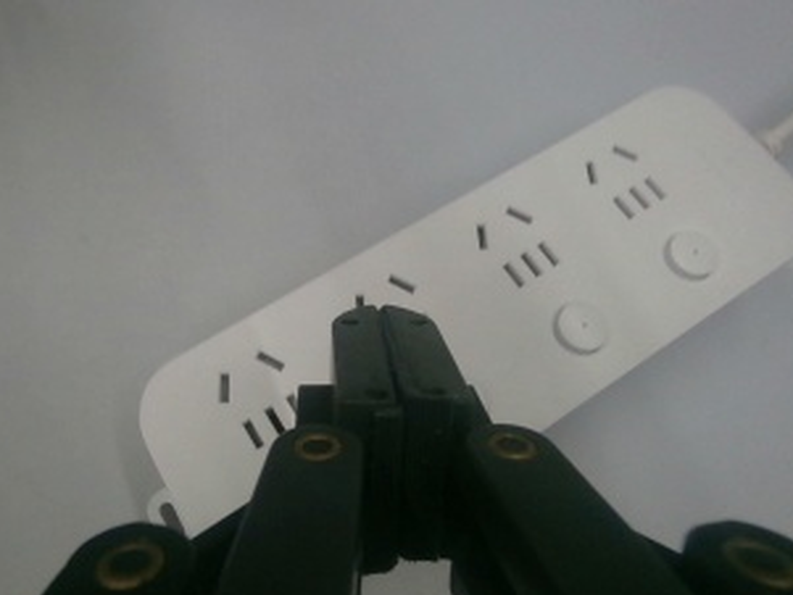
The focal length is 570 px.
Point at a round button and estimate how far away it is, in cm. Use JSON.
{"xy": [580, 325], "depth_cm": 15.6}
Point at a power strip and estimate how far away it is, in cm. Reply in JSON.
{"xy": [570, 267], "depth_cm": 16.3}
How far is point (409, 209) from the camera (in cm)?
20.3
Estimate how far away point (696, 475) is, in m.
0.18
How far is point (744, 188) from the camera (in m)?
0.17
